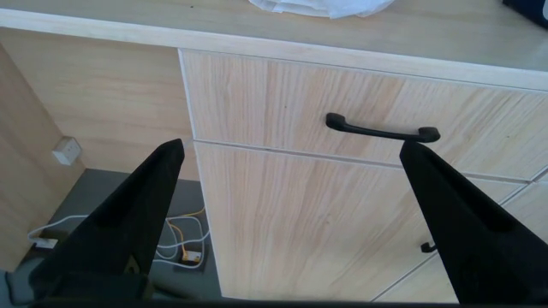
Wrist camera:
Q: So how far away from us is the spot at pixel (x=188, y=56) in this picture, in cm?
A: 29.9 centimeters.
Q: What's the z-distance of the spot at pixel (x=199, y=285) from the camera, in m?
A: 1.060 meters.
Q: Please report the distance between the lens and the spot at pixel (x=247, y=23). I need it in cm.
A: 28.6 centimeters.
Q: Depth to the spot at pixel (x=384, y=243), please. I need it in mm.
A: 554 millimeters.
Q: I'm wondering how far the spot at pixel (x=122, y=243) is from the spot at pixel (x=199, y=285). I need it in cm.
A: 111.3 centimeters.
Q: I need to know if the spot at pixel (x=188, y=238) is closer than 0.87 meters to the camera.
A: No.
